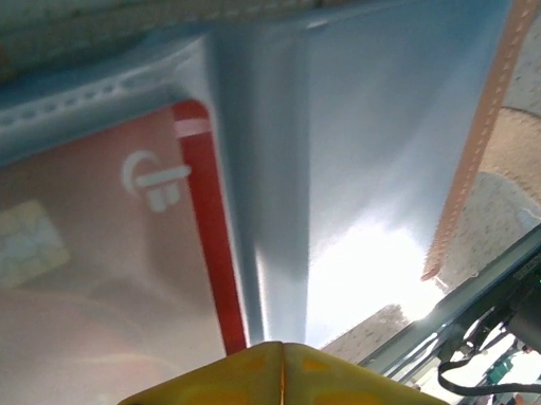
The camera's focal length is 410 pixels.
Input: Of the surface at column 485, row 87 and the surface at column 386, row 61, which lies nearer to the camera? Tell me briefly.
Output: That would be the surface at column 386, row 61.
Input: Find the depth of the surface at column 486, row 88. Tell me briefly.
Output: It's about 3.8 in away.
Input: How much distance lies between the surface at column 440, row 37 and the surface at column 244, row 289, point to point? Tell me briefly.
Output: Best guess: 2.4 in.
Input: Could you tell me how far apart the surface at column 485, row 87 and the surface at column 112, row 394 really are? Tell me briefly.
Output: Around 4.0 in, point to point.
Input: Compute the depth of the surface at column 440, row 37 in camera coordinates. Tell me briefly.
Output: It's roughly 2.9 in from the lens.
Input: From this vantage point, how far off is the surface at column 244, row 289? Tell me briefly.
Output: That's 3.3 in.
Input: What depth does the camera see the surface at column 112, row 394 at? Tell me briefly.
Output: Approximately 2.9 in.
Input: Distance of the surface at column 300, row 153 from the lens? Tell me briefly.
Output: It's about 2.8 in away.
